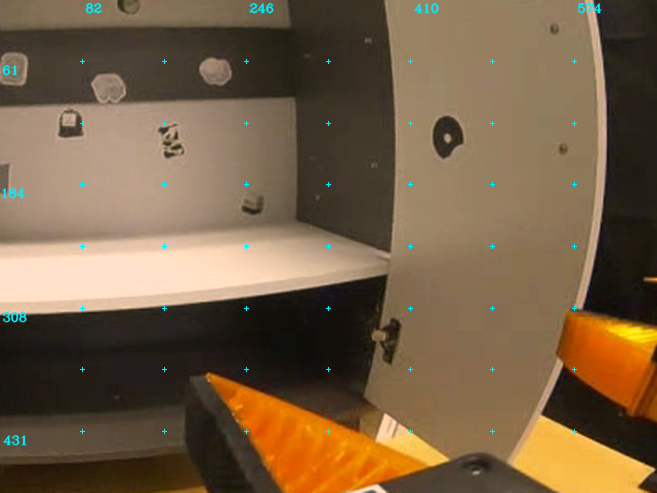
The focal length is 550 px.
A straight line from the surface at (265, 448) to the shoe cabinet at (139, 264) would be 49.1 centimetres long.
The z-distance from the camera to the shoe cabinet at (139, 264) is 57.4 centimetres.
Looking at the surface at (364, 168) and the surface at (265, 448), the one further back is the surface at (364, 168).
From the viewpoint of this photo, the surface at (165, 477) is 61.1 centimetres away.
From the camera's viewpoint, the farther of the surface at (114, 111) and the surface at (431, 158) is the surface at (114, 111).
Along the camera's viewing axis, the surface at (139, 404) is 57.9 centimetres out.
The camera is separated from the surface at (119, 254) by 60.1 centimetres.
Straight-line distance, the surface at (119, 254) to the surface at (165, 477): 33.4 centimetres.
